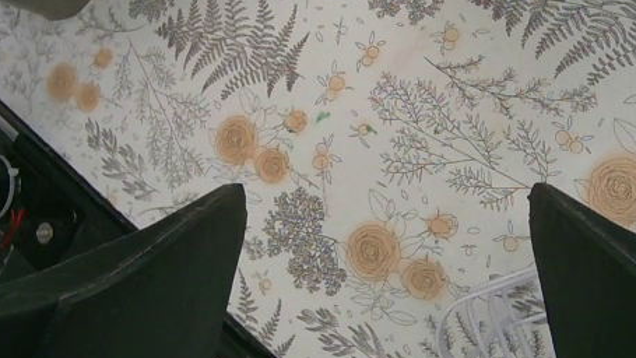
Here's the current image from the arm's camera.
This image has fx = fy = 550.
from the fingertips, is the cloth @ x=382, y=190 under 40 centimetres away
yes
